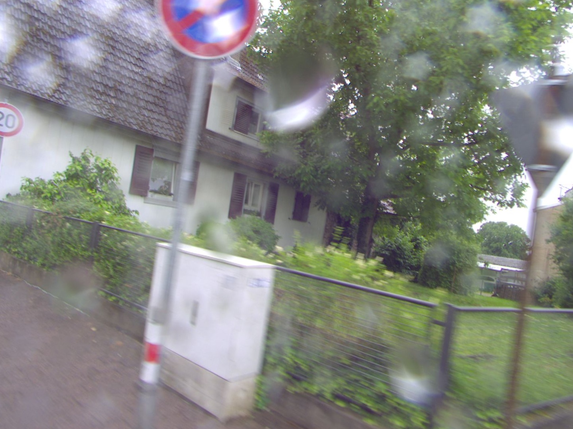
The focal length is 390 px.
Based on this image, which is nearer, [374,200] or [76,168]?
[76,168]

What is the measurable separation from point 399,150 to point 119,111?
760cm

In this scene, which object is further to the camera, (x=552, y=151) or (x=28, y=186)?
(x=28, y=186)

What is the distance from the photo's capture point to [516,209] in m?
13.2

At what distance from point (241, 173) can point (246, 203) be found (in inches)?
51.3

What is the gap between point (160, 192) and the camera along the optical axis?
11.1m

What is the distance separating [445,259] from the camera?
16.7 meters

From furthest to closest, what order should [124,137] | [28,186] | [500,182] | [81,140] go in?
[500,182]
[124,137]
[81,140]
[28,186]

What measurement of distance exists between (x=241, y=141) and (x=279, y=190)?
90.8 inches

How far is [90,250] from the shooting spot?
5.37 metres

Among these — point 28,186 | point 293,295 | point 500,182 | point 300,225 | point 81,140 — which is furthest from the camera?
point 300,225

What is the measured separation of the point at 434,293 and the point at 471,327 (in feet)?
20.8

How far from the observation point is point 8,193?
8451 millimetres

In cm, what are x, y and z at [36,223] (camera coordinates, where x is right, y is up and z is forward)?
(-406, -15, 651)

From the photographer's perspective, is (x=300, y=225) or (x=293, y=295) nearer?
(x=293, y=295)

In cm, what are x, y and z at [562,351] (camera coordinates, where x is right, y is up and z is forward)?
(487, -232, 678)

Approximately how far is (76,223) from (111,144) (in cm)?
500

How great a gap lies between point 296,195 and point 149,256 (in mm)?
11167

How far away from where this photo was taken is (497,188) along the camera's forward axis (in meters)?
13.5

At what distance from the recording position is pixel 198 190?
12164 mm

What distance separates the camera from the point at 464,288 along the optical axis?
54.6 ft

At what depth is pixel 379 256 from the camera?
60.9ft

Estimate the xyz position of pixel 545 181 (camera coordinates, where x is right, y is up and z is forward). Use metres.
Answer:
(1.56, 0.19, 2.35)
